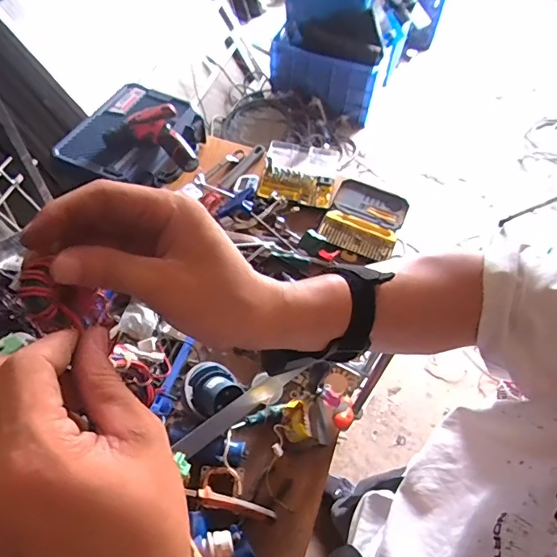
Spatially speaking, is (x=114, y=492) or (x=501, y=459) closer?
(x=114, y=492)

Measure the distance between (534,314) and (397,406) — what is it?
1423 millimetres

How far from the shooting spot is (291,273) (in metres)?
1.038

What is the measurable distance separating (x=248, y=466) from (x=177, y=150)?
709 millimetres

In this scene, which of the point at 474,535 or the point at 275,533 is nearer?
the point at 474,535

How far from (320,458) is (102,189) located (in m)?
0.734

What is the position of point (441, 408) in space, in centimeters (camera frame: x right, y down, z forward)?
(60.3, 48.0, 164.4)

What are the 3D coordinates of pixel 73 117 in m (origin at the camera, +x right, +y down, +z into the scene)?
(-0.809, -0.634, 1.861)

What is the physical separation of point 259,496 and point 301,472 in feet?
0.296

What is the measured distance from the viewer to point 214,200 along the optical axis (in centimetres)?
116.2

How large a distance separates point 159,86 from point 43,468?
2590 millimetres

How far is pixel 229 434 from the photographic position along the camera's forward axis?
2.662 feet

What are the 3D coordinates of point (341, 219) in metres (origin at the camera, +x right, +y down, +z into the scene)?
(0.163, -0.149, 1.173)

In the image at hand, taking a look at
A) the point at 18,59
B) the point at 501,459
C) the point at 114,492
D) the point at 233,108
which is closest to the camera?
the point at 114,492

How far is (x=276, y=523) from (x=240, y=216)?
27.41 inches

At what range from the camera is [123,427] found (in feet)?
0.613

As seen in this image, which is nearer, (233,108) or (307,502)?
(307,502)

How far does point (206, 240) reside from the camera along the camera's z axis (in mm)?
241

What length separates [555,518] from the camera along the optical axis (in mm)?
265

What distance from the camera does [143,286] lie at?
0.747ft

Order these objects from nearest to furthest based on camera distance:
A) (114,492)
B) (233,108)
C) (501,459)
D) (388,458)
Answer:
1. (114,492)
2. (501,459)
3. (388,458)
4. (233,108)

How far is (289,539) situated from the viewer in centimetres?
73.7

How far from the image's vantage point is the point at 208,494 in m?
0.710
